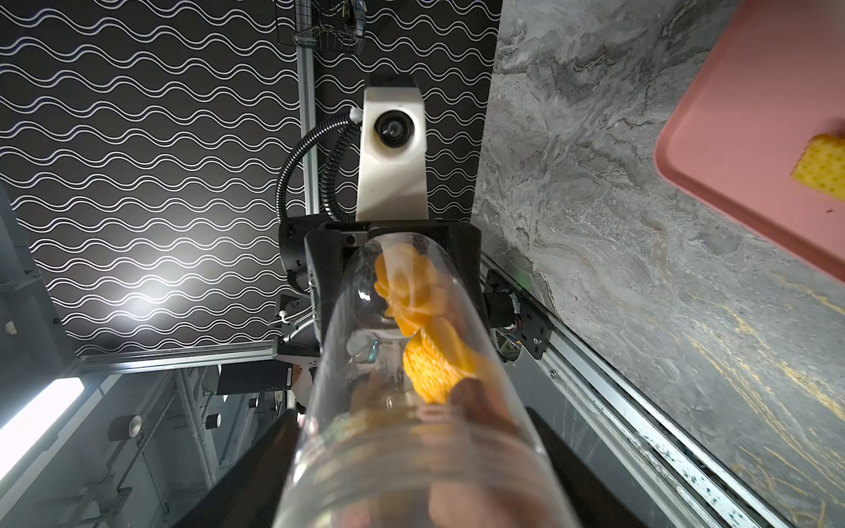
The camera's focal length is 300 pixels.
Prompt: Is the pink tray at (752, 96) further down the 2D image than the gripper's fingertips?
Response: No.

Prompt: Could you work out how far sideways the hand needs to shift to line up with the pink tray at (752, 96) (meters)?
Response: Close to 0.276 meters to the right.

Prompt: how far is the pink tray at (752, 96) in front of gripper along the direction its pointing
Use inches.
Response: 8.2 inches or so.

